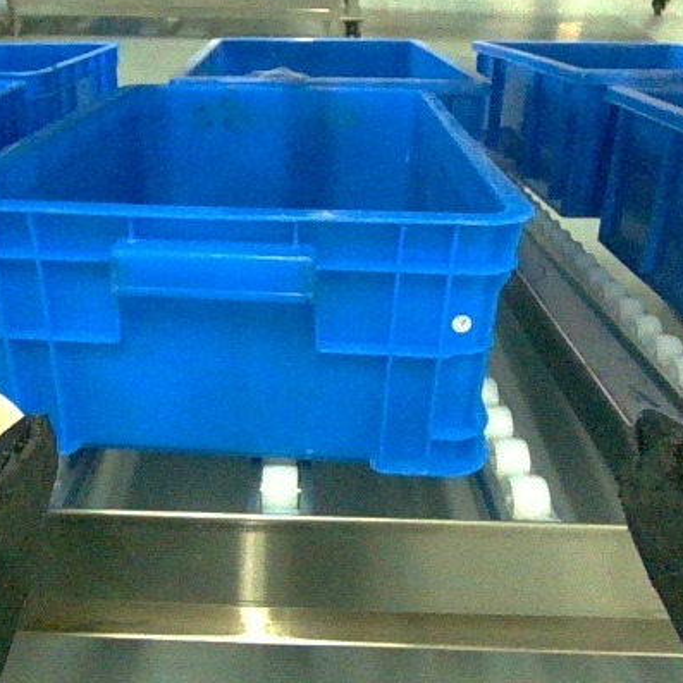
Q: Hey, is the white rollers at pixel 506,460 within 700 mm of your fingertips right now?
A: Yes.
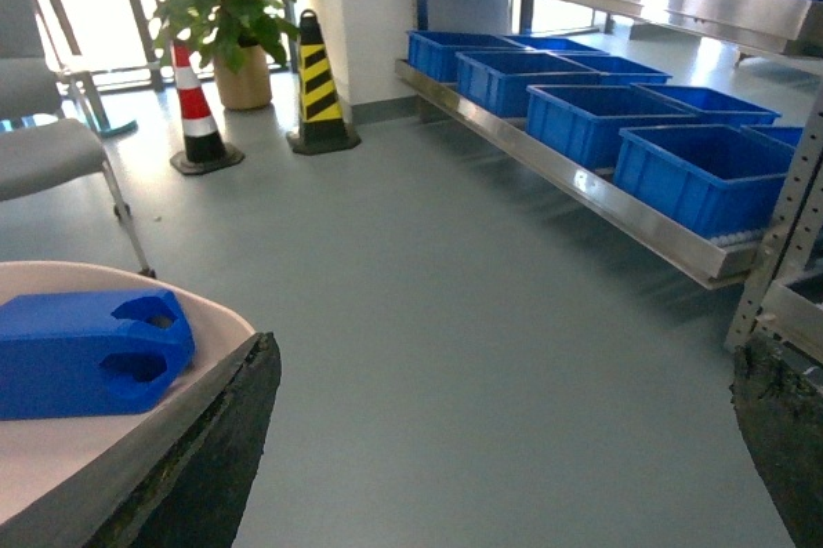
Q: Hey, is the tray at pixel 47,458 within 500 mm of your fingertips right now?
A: Yes.
